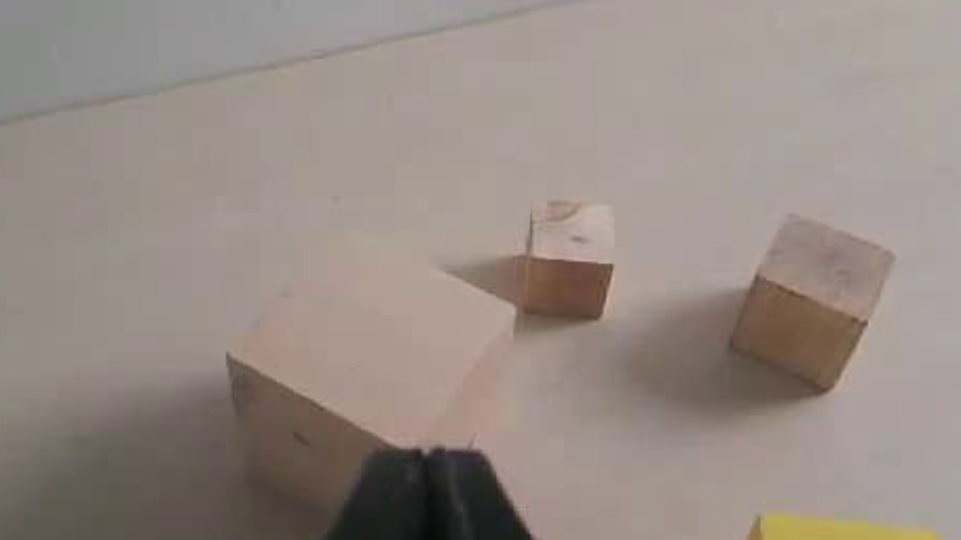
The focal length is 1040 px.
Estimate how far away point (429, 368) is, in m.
0.37
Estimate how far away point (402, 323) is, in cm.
38.6
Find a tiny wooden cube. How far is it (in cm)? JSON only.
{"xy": [820, 277], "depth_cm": 44.9}
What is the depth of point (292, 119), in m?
0.59
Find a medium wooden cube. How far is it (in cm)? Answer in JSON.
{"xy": [379, 351], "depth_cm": 37.6}
